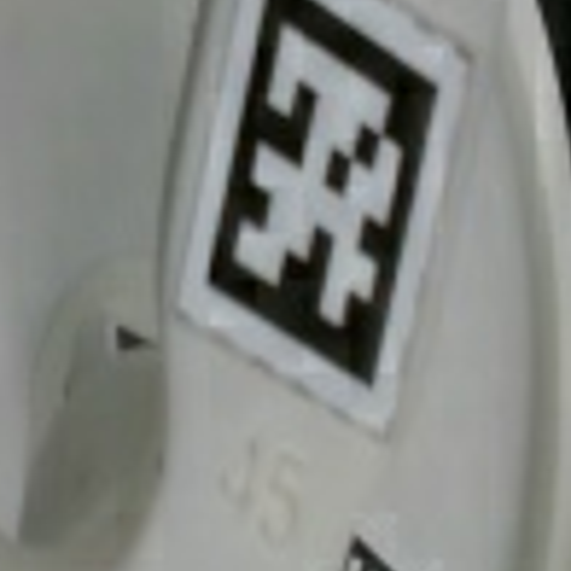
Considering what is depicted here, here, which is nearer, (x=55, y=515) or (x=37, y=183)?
(x=55, y=515)

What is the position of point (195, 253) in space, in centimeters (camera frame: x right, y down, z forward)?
(-0.9, -0.2, 9.5)

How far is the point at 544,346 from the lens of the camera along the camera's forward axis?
8.43 inches

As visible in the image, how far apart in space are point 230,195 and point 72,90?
0.108 m

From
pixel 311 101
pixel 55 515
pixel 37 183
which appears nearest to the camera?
pixel 311 101

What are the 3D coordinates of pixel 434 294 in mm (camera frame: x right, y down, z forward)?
(16, 0, 100)

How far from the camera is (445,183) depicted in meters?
0.100

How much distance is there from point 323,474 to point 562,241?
12.3 centimetres

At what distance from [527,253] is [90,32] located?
102 mm

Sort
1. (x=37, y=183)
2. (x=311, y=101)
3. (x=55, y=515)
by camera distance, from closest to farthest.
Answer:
(x=311, y=101), (x=55, y=515), (x=37, y=183)

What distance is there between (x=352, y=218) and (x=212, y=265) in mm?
15

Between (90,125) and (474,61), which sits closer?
(474,61)

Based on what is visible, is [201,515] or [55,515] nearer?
[201,515]

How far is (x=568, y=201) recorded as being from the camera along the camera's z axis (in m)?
0.207

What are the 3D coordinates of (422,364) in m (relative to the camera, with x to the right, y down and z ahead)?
(0.015, 0.005, 0.101)

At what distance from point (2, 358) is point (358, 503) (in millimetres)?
117

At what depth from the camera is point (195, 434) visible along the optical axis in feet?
0.316

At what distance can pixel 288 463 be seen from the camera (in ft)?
0.324

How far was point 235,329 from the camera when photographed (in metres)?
0.096

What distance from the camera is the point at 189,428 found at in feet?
0.315

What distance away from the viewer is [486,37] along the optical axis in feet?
0.324

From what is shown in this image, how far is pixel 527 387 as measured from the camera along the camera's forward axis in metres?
0.219

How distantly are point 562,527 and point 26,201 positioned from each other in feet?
0.412
